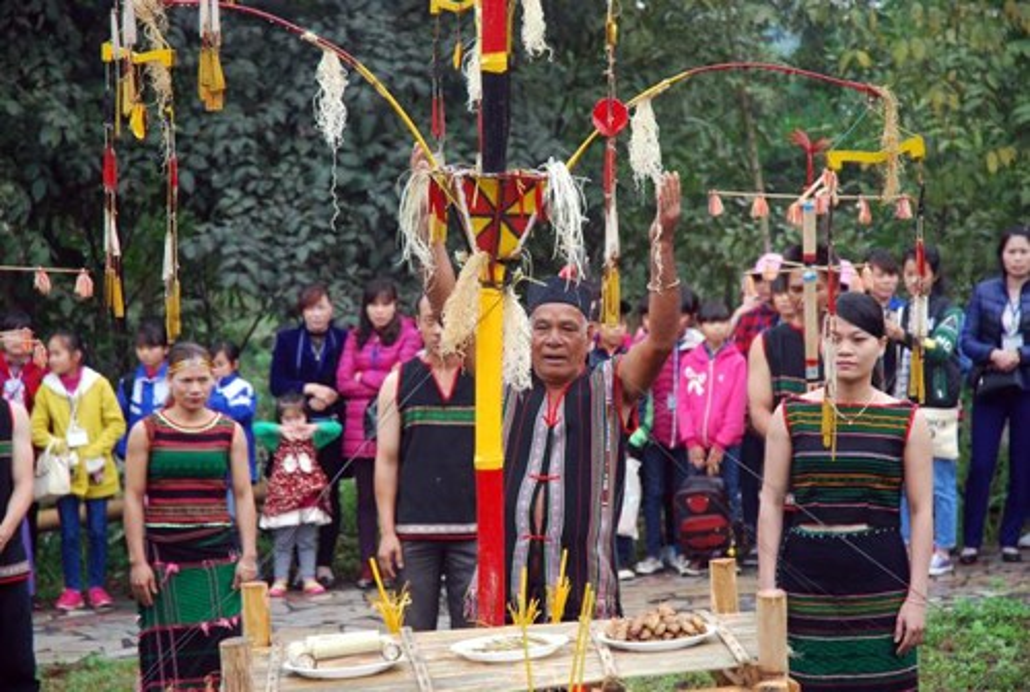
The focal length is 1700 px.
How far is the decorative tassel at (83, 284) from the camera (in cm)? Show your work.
Edge pixels: (85, 269), (82, 300)
Real span ~ 12.7 cm
Span in the image = sqrt((85 - 82)**2 + (300 - 269)**2) = 31 px
Depth = focal length * real span / span in the image = 1700 * 12.7 / 31 = 696.5 cm
